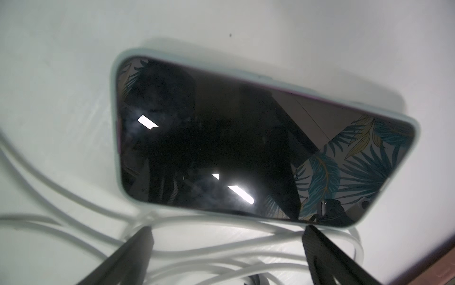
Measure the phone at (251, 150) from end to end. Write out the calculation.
Real span ≈ 16.0 cm
Edge pixels: (114, 118), (385, 182)
Span in the image = √((385 - 114)² + (182 - 118)²) = 278 px
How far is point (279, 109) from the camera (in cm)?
7.9
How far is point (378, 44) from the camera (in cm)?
7.4
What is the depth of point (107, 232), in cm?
10.4
